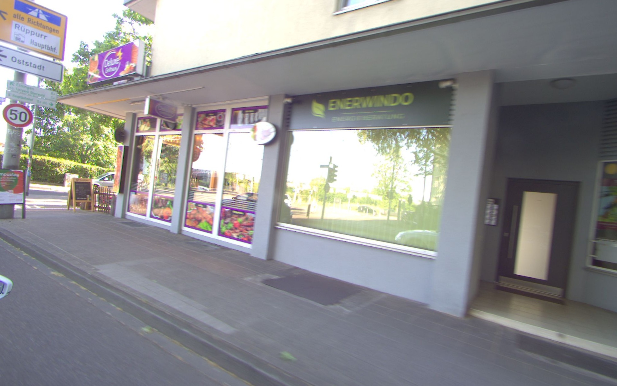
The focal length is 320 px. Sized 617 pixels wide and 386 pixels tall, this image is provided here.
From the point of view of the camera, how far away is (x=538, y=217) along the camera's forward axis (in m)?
6.08

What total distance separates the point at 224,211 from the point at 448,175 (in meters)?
4.80

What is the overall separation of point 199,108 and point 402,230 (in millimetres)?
5661

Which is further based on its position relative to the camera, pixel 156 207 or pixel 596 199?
pixel 156 207

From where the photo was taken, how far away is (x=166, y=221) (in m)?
8.53

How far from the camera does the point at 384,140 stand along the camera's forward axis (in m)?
5.74

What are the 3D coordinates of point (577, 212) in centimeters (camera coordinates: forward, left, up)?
(571, -483, -19)

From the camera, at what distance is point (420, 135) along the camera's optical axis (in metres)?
5.36

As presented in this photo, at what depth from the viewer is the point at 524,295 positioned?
562cm

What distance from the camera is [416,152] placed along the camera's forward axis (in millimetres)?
5365

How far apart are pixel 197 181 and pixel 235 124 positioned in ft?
6.64

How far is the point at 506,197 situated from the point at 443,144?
90.3 inches

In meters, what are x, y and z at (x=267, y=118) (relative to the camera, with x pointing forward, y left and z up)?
(6.48, 0.87, 1.64)

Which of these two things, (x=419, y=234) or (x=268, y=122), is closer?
(x=419, y=234)

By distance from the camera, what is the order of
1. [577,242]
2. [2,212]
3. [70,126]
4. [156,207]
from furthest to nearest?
[70,126] → [2,212] → [156,207] → [577,242]

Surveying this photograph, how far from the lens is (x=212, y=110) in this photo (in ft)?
25.1

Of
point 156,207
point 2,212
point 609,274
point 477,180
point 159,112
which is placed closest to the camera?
point 477,180

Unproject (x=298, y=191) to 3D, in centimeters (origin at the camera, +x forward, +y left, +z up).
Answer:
(679, 25, 21)

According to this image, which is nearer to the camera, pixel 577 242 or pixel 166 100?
pixel 577 242

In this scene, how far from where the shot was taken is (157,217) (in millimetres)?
8782

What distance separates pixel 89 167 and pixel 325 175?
27822mm

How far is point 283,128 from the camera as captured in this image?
619 centimetres

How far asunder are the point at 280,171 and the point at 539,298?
5.09 metres
